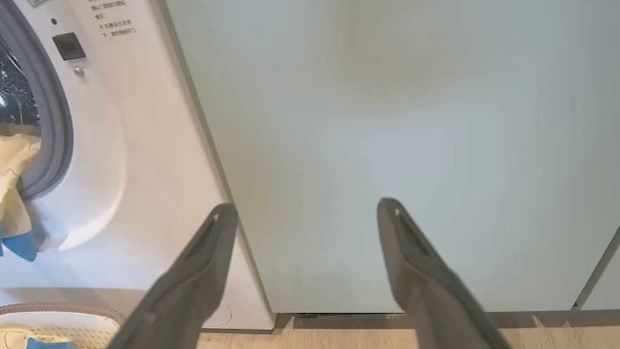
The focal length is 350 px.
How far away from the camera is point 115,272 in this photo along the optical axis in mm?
481

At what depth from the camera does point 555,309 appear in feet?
1.522

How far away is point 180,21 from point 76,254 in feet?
1.234

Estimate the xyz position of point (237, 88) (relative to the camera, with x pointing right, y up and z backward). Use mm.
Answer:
(-62, 73, -293)

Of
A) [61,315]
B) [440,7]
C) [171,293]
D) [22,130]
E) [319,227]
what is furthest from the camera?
[61,315]

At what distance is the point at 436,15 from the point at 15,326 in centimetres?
70.0

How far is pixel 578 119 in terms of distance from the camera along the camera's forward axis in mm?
288

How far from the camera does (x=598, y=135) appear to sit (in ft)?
0.972

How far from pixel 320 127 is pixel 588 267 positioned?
375 millimetres

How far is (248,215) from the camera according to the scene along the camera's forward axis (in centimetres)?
38.9

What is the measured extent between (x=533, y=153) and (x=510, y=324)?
36.3 centimetres

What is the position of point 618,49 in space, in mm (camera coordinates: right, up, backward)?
(236, 95, -250)

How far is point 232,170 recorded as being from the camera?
0.349 m

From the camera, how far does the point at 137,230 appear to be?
0.419 metres

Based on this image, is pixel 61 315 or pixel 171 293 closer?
pixel 171 293

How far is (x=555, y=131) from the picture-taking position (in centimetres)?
29.7

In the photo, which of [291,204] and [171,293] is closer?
[171,293]

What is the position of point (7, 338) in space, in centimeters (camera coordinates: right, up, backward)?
(-45.4, -24.7, -49.5)

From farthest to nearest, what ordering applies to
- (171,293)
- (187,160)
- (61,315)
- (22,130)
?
(61,315), (22,130), (187,160), (171,293)

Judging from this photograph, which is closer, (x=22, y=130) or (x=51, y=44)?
(x=51, y=44)

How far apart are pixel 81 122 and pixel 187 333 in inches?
14.10

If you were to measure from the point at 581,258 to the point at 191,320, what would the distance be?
0.479 m

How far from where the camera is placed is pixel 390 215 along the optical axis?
96 millimetres
